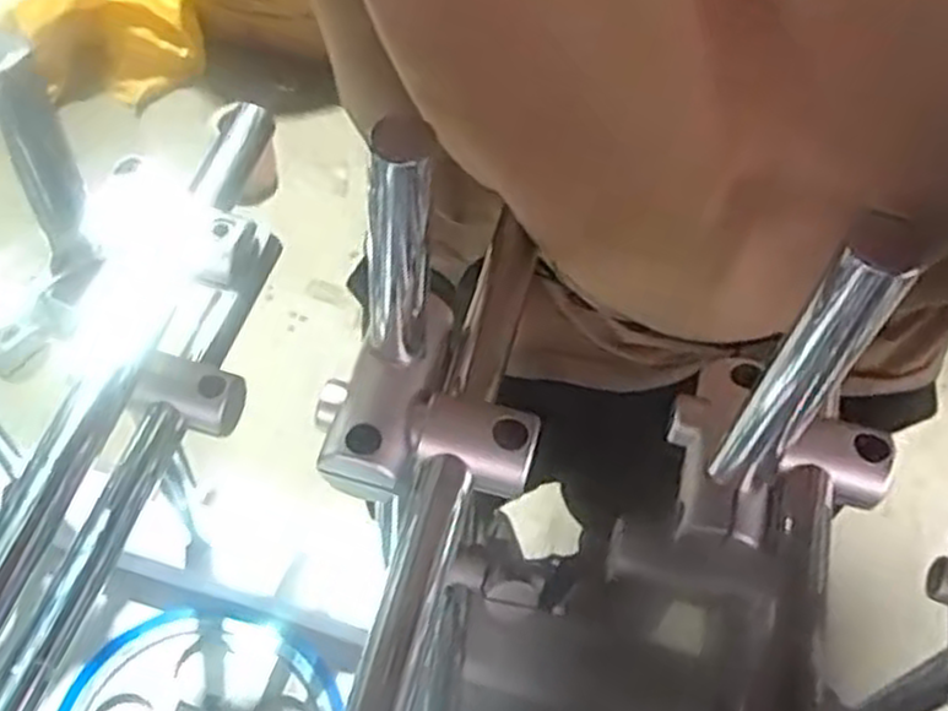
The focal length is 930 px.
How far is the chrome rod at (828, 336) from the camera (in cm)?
31.5
